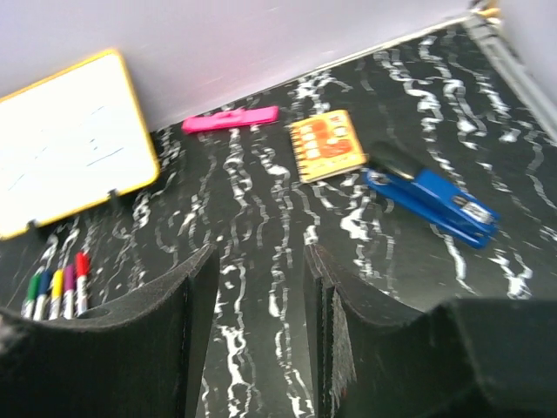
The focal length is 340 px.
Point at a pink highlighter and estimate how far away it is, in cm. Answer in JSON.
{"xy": [237, 117], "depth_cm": 54.2}
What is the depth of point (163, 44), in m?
0.514
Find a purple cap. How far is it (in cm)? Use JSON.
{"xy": [68, 272], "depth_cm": 49.6}
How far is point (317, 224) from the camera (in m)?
0.416
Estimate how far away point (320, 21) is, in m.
0.513
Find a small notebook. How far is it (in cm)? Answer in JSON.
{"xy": [327, 148], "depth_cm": 45.4}
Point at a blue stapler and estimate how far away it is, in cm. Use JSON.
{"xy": [397, 176], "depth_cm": 35.8}
